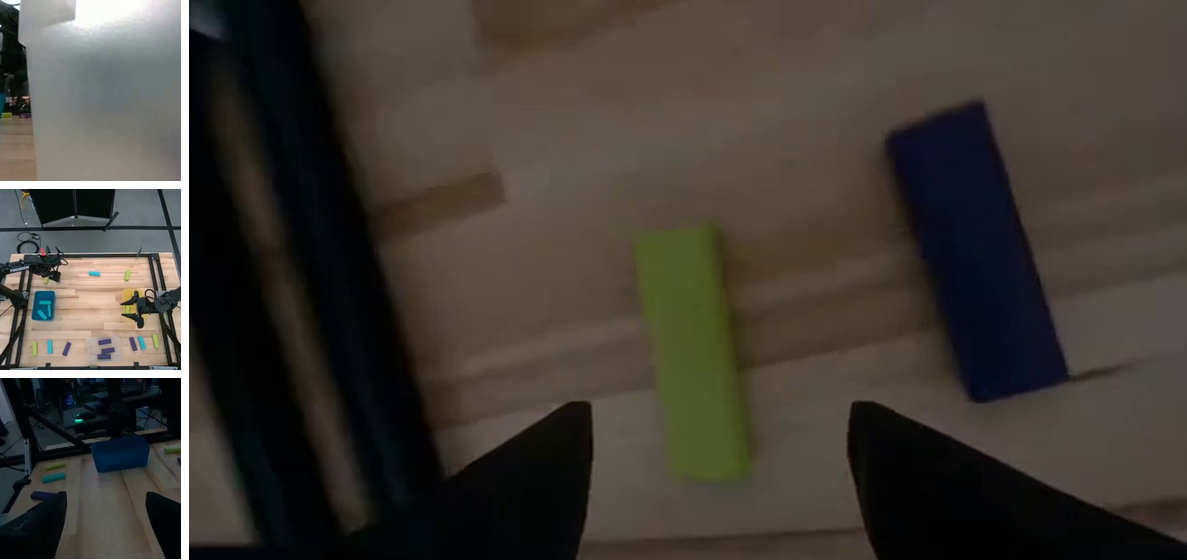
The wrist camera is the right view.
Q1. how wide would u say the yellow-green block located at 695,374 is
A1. Just about 1.0 inches.

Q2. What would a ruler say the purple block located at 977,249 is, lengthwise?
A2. Probably 2.9 inches.

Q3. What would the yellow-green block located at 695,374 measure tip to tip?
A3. It measures roughly 3.0 inches.

